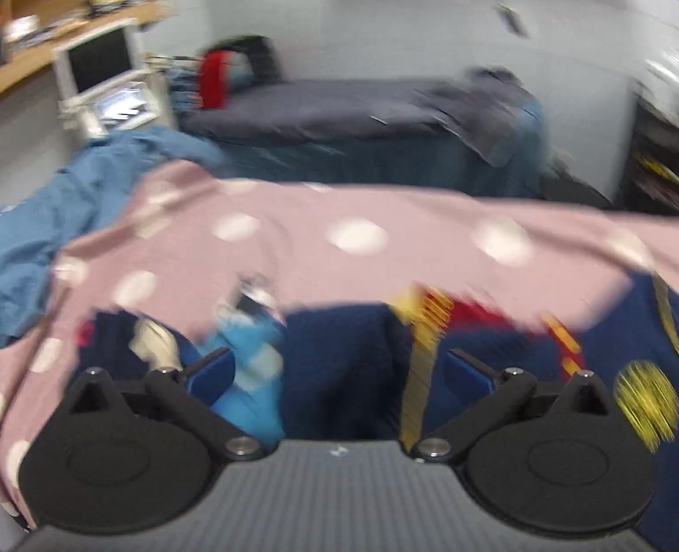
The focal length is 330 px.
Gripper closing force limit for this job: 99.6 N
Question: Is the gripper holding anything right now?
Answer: Nothing clearly held; its jaws are open

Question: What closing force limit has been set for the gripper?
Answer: 99.6 N

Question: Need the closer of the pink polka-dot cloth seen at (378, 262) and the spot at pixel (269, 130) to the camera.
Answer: The pink polka-dot cloth seen at (378, 262).

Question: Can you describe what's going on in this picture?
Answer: A gripper with two dark jaws faces a row of mostly blue fabric items on a spotted cover, with another fabric-covered surface against a pale wall behind.

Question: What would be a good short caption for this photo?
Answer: Gripper facing a cloth-covered surface

